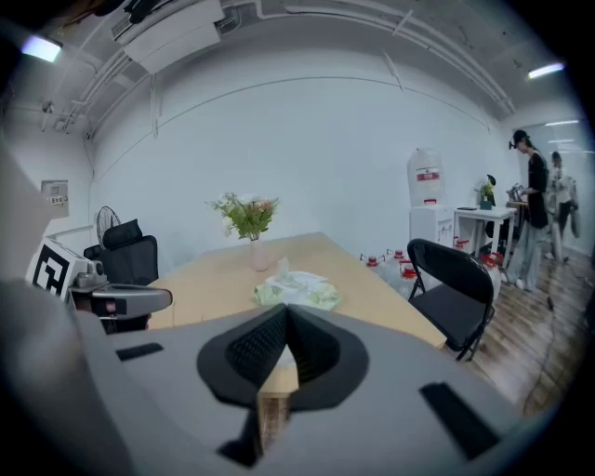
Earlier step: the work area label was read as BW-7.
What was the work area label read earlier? The work area label was BW-7.
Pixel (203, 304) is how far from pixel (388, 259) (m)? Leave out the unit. 1.175
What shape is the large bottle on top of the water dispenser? It is roughly cylindrical.
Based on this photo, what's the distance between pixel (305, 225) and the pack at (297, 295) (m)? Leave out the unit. 0.854
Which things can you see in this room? There is a wooden table, flowers in a pink vase, a tissue pack, black chairs, a fan, a water dispenser, water bottles, a white desk and a person.
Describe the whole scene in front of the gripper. The gripper is facing a light wooden table in a white-walled room, with a vase of flowers and a pack of tissues on the table. Office and folding chairs stand around it, and a water dispenser is near the wall. On the right, a person in dark clothing stands by a small white desk.
